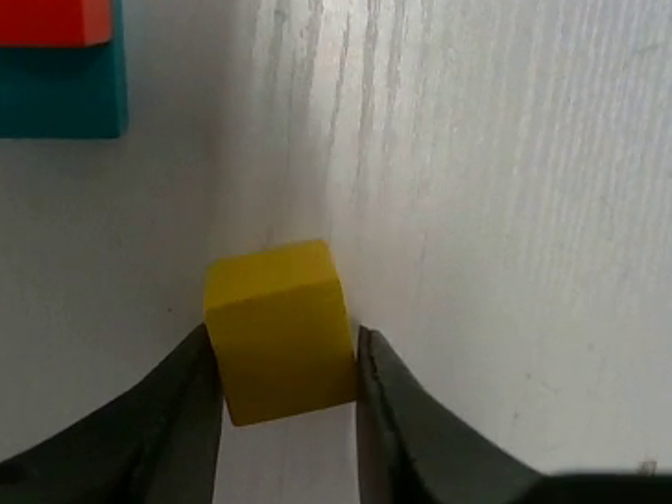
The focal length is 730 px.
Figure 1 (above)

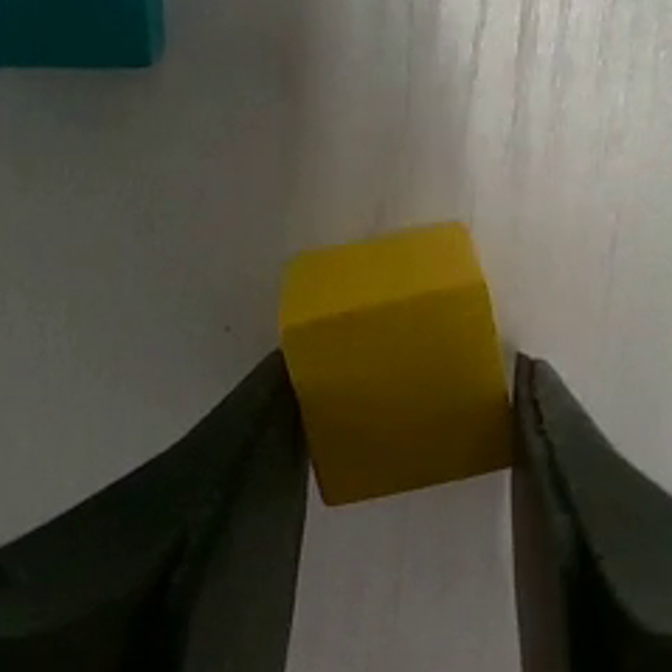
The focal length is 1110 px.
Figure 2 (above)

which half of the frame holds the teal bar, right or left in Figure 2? left
